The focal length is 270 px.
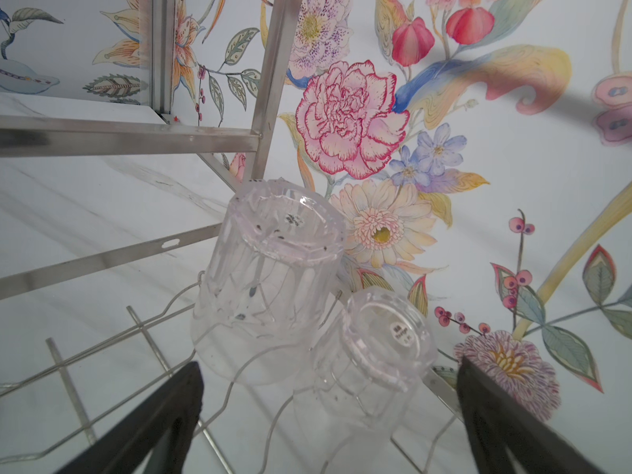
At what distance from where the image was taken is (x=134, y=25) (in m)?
0.493

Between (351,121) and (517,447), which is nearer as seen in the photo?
(517,447)

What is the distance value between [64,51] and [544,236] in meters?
0.733

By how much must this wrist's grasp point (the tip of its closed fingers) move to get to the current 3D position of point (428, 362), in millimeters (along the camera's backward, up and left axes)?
(-33, -11, -52)

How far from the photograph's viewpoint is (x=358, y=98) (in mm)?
306

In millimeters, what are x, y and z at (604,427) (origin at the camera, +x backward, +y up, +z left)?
(-228, -154, -251)

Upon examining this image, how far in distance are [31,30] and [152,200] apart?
1.205 feet

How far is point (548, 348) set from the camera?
0.241 metres

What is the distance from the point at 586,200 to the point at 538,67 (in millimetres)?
107

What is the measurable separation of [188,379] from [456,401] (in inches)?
10.85

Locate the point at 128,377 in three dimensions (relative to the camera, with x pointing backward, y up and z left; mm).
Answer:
(-193, -90, 129)

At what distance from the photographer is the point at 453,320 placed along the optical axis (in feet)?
0.945

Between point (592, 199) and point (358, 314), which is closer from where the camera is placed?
point (358, 314)

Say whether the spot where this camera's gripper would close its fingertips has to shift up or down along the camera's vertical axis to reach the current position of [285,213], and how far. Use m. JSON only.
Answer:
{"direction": "up", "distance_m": 0.059}

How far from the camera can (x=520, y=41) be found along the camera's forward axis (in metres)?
0.204

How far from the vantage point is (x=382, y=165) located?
305mm

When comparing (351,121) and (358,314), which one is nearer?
(358,314)

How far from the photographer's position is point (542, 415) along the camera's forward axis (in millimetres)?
253

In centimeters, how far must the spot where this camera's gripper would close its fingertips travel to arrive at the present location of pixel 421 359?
5.9

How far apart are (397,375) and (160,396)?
0.094 metres

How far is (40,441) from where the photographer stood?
158 millimetres

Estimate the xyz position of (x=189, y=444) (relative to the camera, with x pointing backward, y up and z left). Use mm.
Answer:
(-91, -63, 41)

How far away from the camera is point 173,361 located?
0.209m

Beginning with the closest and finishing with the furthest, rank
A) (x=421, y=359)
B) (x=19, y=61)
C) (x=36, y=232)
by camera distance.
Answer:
(x=421, y=359) → (x=36, y=232) → (x=19, y=61)

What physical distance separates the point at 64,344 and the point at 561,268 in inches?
15.37

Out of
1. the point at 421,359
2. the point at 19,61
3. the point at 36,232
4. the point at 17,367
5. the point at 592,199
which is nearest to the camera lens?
the point at 421,359

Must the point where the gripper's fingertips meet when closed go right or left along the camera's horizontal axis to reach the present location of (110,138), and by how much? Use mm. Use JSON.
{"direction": "left", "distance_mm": 99}
